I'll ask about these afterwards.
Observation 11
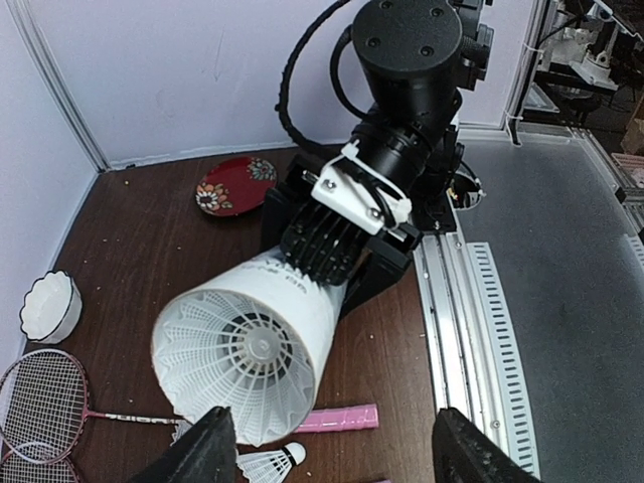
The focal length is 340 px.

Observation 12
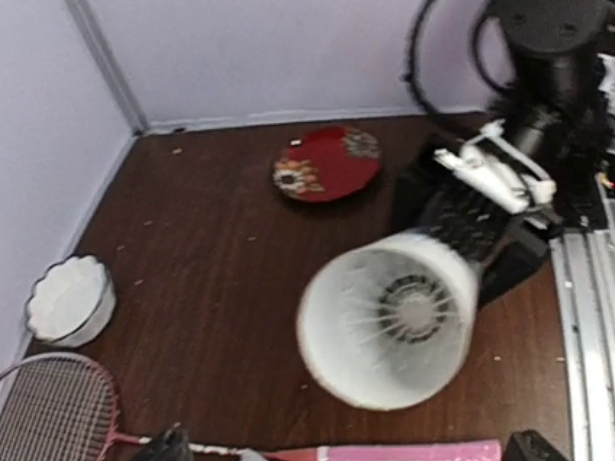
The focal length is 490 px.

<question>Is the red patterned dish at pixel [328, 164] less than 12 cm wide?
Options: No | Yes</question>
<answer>No</answer>
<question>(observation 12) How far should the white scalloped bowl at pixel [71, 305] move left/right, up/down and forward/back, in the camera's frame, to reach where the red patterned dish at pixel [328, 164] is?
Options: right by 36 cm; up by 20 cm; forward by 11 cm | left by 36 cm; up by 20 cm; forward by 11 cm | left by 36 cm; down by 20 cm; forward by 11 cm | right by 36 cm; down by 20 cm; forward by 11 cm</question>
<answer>right by 36 cm; up by 20 cm; forward by 11 cm</answer>
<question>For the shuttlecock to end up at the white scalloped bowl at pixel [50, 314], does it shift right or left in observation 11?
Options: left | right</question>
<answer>left</answer>
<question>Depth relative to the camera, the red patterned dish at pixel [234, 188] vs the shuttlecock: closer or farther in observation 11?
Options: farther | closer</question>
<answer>farther</answer>
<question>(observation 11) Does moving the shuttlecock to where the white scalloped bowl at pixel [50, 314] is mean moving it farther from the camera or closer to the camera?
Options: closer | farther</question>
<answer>farther</answer>
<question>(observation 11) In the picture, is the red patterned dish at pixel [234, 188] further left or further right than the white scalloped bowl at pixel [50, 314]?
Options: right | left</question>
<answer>right</answer>
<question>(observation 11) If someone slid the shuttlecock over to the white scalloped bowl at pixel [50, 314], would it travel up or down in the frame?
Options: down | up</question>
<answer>up</answer>
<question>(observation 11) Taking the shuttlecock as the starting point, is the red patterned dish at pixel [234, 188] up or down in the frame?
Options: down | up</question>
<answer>up</answer>
